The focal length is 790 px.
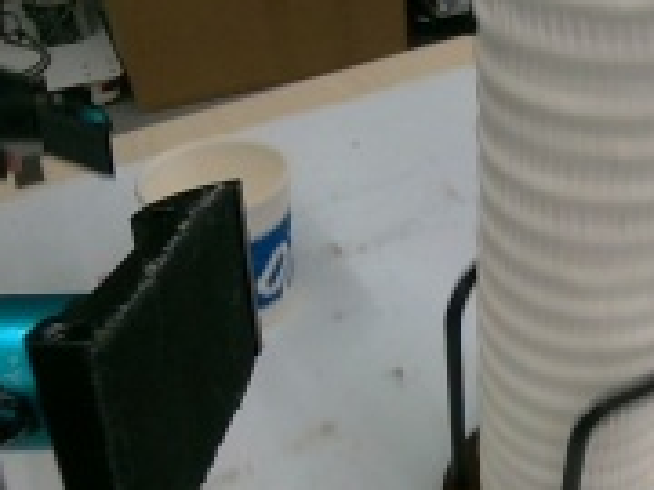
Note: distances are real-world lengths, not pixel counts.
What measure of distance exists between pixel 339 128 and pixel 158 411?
581 millimetres

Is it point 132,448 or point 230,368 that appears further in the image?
point 230,368

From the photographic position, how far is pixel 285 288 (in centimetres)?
47.2

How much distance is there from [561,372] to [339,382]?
0.199 metres

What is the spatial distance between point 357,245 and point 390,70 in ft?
0.941

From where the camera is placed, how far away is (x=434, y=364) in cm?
43.1

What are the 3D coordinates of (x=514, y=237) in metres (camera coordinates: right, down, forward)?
(0.056, -0.002, 0.232)

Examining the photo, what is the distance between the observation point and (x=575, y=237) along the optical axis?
21.5cm

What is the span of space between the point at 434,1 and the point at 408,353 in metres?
1.866

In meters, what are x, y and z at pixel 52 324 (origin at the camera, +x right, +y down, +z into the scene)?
(-0.024, 0.007, 0.077)

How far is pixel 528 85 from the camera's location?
19.9 cm

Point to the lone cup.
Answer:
(252, 223)

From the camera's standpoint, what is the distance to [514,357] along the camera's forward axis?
260 millimetres

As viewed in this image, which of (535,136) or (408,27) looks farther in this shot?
(408,27)

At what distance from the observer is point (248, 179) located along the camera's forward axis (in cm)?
44.1

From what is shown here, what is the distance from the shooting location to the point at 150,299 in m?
0.084

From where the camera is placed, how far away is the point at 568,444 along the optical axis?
251 millimetres

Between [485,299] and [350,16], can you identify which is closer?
[485,299]
